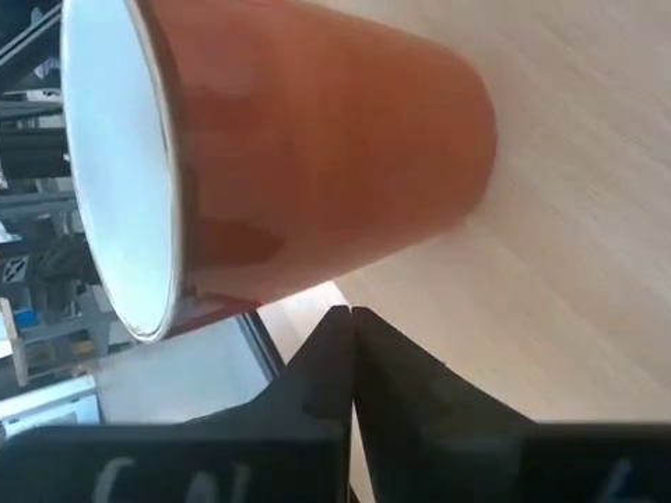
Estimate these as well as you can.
Input: Guess how far point <185, 158> is from the lens. Answer in mm. Just the number.
Output: 86
Input: I'd like to know which is nearer the camera: point <220, 129> or point <73, 362>.
Output: point <220, 129>
Input: what depth is point <527, 278> at
Answer in mm. Just the number.
Output: 159
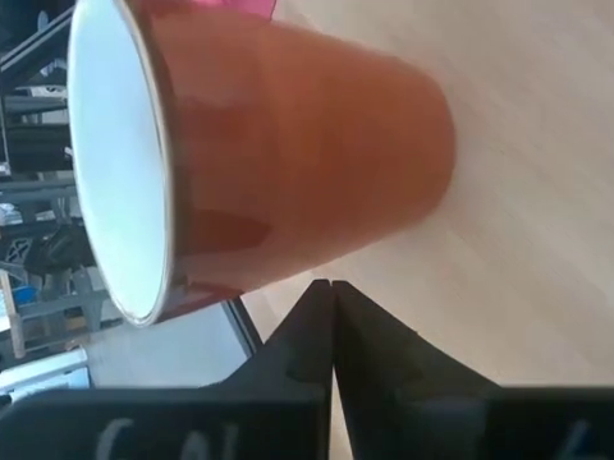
Input: Guess how far point <174, 60> is from the lens. Answer in mm. Just the number.
Output: 91
Input: I'd like to know which is nearer the camera: point <351, 37> or point <494, 90>.
Output: point <494, 90>
Input: what depth is point <134, 313> at
Answer in mm. Just the number.
Output: 115
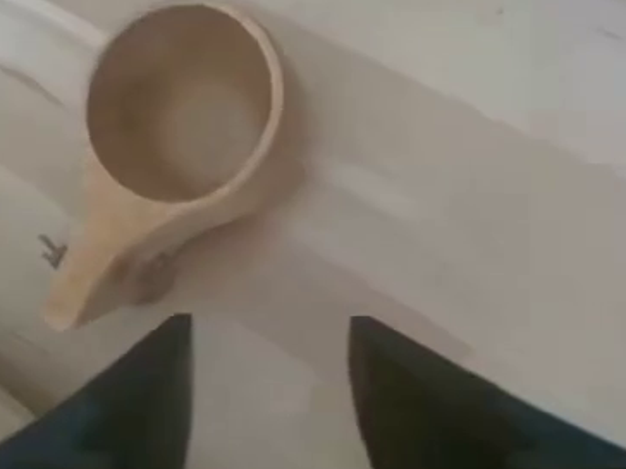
Input: Guess how far point <193, 274> is from the lens. Answer in mm. Just the number.
Output: 279
Input: I'd like to know which is nearer the camera: point <257, 40> or point <490, 91>.
Output: point <257, 40>
Input: what depth is point <92, 310> at
Answer in mm. Just the number.
Output: 234
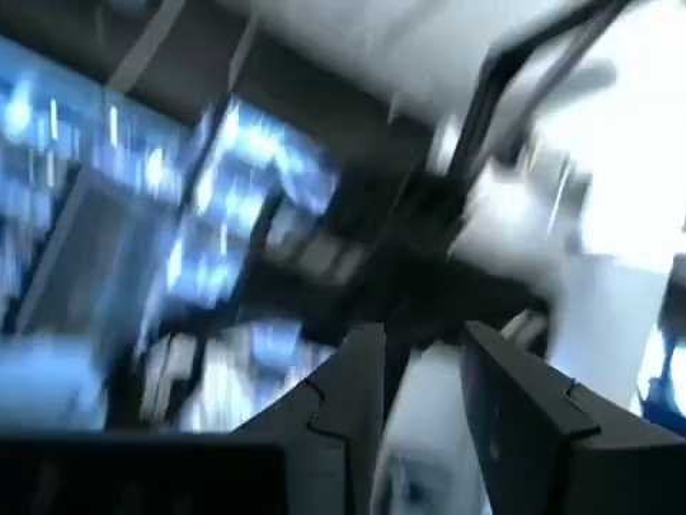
Input: Guess how far point <93, 133> is from the lens. Answer in mm. Just the number.
Output: 2481
Input: I'd like to know which is nearer the camera: point <542, 364> or point <277, 59>.
Output: point <542, 364>
Input: what depth is point <80, 73> at
Answer in mm. Just the number.
Output: 2548
